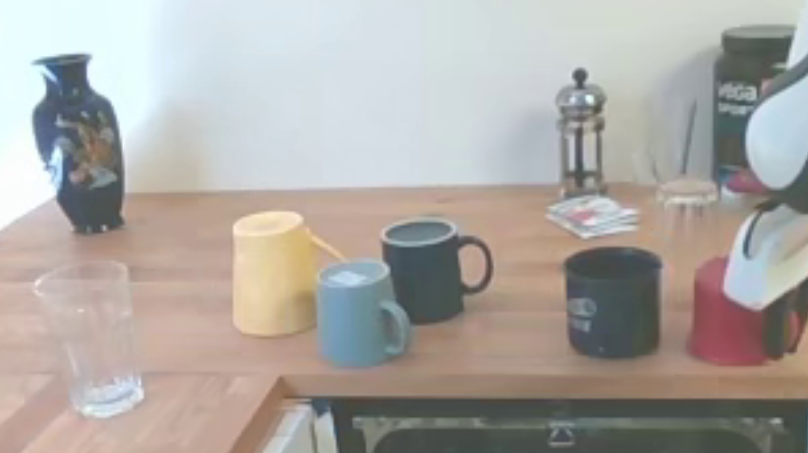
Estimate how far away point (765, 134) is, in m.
0.77
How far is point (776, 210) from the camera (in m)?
0.89
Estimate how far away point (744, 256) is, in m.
0.90
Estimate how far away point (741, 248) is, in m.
0.90
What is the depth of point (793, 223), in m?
0.89
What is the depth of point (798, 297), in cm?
97.5
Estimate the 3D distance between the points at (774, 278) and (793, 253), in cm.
2.9
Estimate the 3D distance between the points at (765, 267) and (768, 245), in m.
0.02
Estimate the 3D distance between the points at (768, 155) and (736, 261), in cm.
15.3
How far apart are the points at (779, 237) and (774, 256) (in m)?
0.02
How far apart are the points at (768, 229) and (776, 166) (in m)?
0.13
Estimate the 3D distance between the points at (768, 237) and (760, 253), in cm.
1.5
